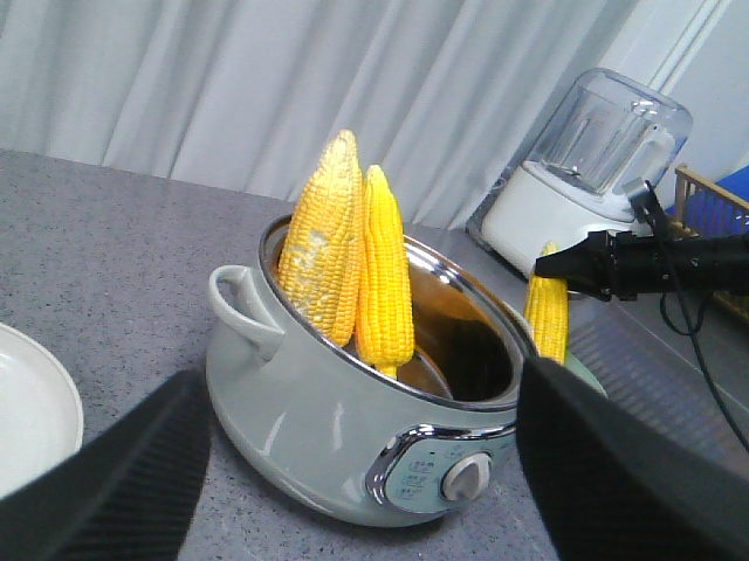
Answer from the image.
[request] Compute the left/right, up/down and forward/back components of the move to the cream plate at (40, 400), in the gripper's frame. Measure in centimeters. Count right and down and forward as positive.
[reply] (-20.1, 15.0, 21.5)
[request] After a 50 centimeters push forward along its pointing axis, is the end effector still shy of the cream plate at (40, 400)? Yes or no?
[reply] no
